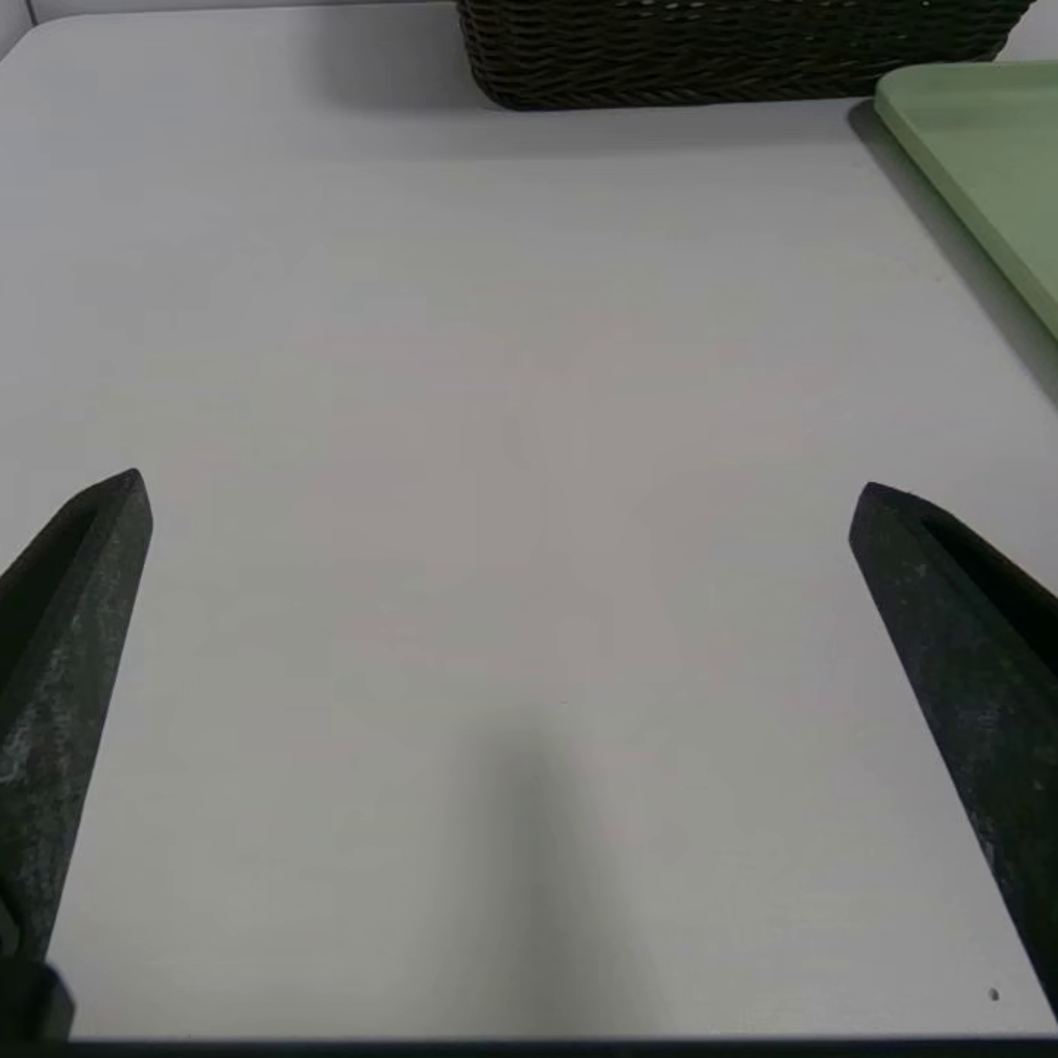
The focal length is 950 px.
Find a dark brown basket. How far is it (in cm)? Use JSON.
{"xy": [566, 53], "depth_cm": 40.5}
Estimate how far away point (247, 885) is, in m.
0.188
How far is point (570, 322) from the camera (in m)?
0.314
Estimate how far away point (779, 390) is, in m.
0.285
